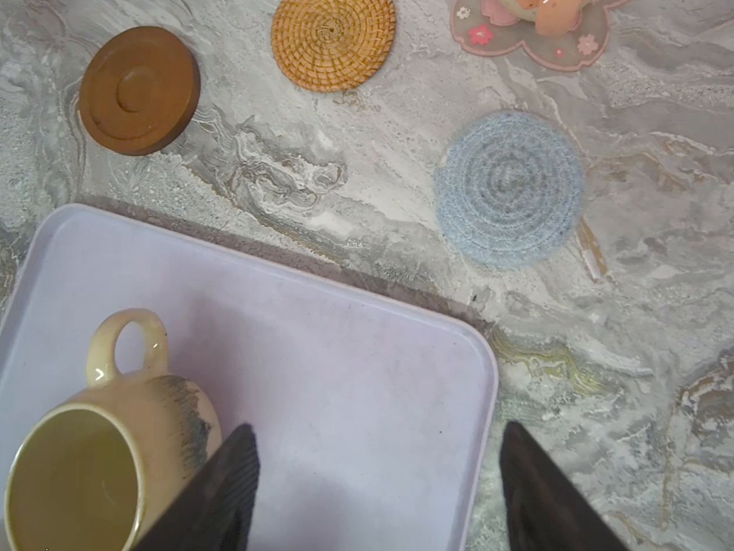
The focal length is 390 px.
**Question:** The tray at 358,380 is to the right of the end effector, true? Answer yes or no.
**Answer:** No

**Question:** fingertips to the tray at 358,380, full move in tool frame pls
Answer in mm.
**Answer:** Left by 12 millimeters / down by 129 millimeters / forward by 141 millimeters

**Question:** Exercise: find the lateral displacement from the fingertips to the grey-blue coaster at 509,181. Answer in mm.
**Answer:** Right by 97 millimeters

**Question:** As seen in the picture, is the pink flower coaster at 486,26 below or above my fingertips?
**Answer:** Above

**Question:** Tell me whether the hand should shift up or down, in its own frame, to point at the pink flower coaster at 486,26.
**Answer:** Up

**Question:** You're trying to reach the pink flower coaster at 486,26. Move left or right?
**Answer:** Right

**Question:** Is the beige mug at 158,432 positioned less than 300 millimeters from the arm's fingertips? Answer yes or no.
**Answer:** Yes

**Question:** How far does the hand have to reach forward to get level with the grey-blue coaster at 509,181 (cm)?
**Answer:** 20.6 centimeters

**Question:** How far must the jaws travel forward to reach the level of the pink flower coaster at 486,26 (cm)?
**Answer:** 28.3 centimeters

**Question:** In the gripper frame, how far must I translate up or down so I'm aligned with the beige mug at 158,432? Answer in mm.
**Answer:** Down by 105 millimeters

